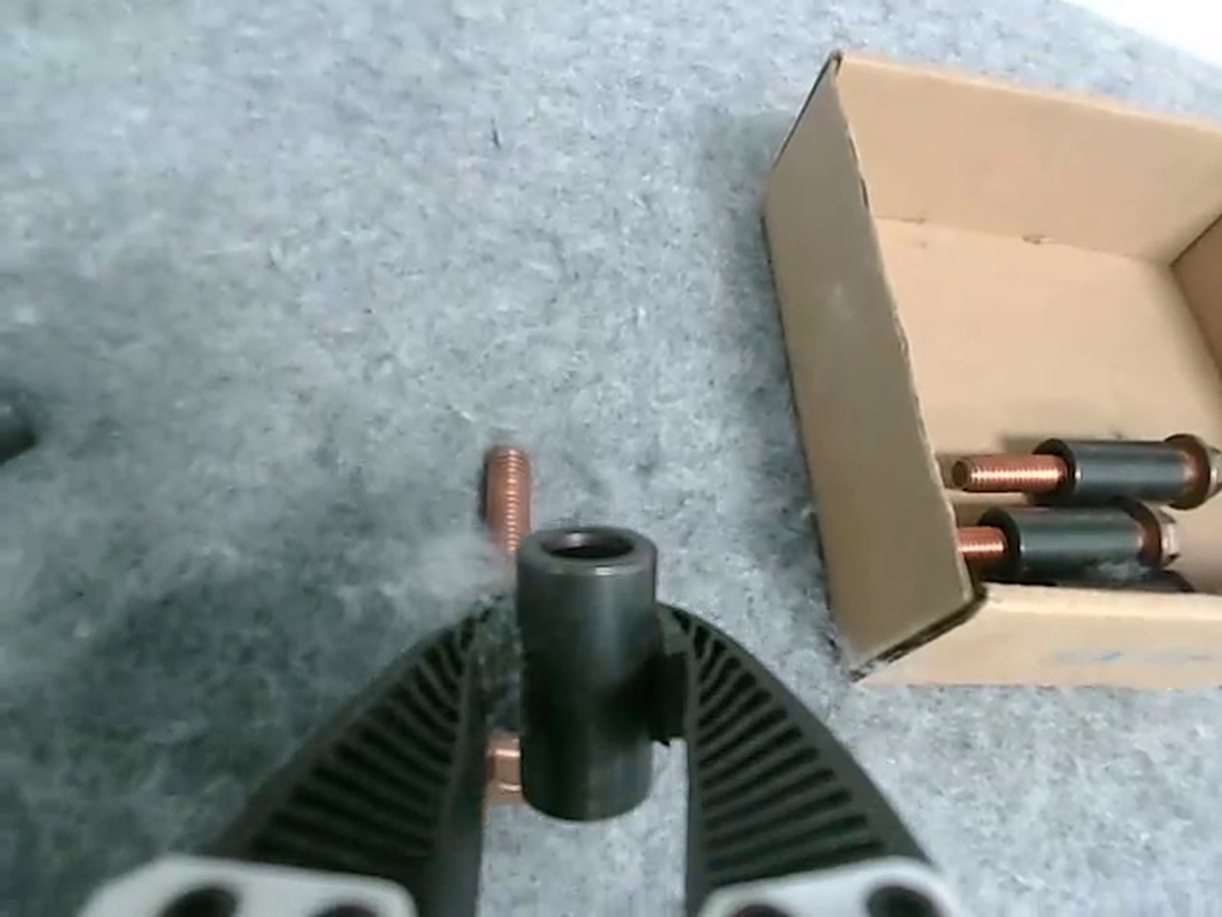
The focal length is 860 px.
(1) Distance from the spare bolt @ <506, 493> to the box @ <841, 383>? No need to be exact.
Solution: 80 mm
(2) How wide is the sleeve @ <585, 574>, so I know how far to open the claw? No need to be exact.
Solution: 17 mm
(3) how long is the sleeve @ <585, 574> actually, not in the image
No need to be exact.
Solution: 39 mm
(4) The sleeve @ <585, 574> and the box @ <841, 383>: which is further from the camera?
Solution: the box
